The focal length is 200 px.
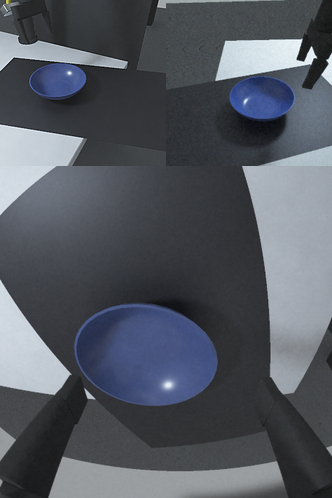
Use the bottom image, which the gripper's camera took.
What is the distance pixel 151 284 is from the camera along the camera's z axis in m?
0.218

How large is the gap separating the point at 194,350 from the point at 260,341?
0.312 ft

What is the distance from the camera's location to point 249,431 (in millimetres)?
447

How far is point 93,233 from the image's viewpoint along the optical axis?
183 millimetres

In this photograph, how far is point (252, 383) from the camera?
0.319 meters

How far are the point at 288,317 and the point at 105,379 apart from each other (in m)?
0.266

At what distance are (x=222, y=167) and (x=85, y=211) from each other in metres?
0.139

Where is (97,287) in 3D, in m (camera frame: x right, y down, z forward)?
(-0.080, -0.051, 0.223)

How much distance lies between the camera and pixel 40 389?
38.0 centimetres

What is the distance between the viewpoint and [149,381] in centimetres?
29.7

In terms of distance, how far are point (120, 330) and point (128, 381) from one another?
8.4cm

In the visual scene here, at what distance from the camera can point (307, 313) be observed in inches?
8.88

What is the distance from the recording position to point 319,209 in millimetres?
143

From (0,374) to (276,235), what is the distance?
58.8 cm

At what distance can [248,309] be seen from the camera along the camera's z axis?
0.230 metres

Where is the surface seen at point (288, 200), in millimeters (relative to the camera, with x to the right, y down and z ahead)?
(122, -132, 146)

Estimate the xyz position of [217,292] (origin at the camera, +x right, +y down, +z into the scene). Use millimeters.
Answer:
(58, -45, 219)
